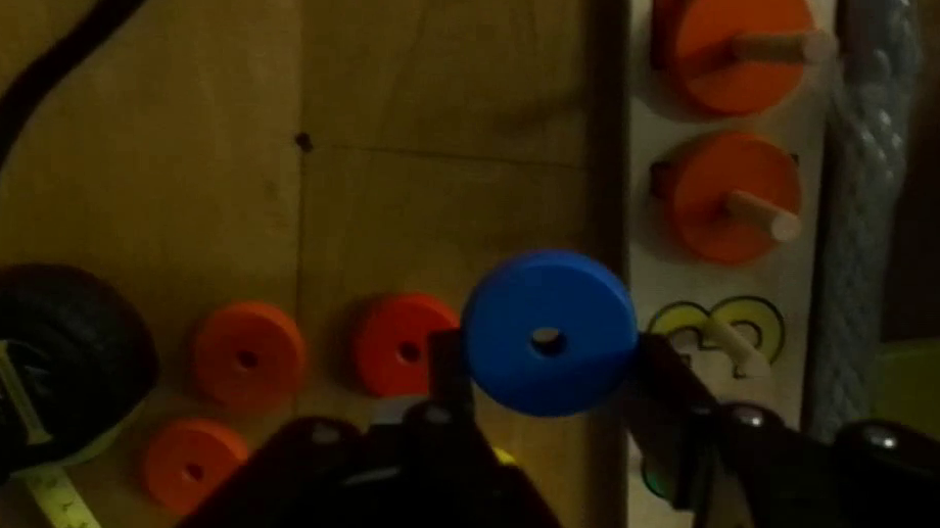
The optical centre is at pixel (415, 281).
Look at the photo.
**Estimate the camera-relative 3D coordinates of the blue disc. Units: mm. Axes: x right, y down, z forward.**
(29, 9, 162)

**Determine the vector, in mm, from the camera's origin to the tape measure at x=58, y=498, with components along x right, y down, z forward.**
(-125, 77, 264)

